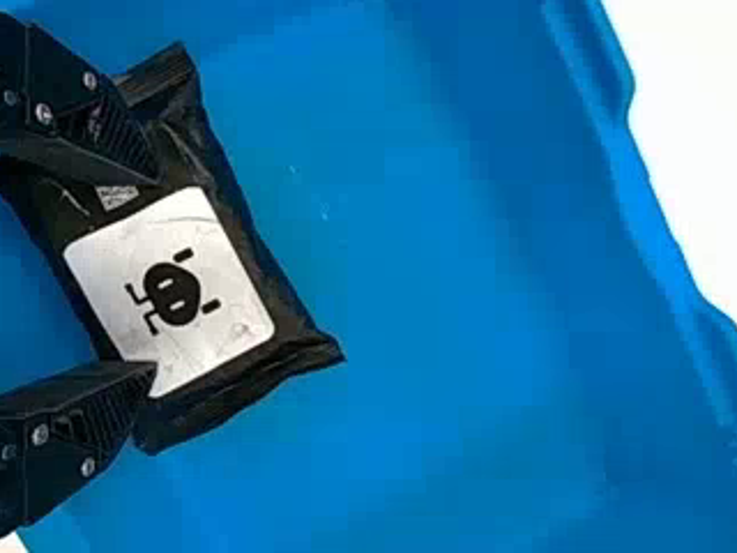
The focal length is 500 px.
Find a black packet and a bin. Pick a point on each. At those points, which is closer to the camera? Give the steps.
Black packet: pixel (190, 305), depth ≈ 18.4 cm
Bin: pixel (537, 420), depth ≈ 24.4 cm
Depths: 18.4 < 24.4
Answer: black packet
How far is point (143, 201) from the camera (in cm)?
17.9
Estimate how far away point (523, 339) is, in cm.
24.1
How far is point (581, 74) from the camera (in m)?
0.167
